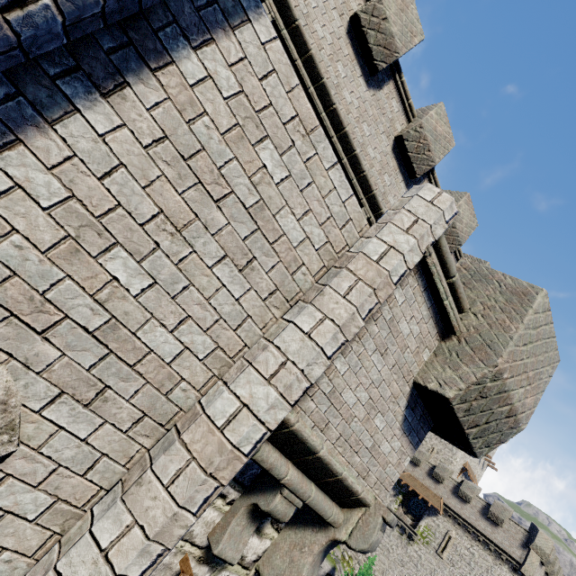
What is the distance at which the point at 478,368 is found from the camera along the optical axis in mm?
3057

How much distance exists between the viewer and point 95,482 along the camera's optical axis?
2.16 m

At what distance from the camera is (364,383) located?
9.55 feet

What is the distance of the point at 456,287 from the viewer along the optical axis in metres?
3.50

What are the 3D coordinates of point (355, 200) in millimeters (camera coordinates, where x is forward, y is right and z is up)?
(3078, 717, 938)

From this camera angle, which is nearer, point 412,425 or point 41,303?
point 41,303

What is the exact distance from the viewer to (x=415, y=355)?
10.9 feet

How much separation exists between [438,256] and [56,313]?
3585mm

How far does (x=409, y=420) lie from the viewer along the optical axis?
3.48 metres

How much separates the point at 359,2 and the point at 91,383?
9.72 m

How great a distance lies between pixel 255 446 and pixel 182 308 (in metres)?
1.21

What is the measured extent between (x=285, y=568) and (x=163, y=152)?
4.12 m

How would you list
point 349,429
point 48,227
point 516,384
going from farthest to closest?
1. point 516,384
2. point 349,429
3. point 48,227

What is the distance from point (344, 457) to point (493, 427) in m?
1.91

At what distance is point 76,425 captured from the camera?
2045 mm

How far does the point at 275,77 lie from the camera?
8.05 ft

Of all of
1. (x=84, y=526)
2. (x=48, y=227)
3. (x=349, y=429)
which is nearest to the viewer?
(x=48, y=227)

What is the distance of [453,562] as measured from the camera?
2870 centimetres

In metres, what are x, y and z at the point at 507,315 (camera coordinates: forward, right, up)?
(3.35, 2.55, -0.32)

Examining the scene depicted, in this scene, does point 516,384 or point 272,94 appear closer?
point 272,94

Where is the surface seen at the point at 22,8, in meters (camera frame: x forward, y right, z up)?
(1.37, -1.27, 1.33)

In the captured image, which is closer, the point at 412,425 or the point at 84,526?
the point at 84,526

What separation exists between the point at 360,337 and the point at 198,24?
283 centimetres
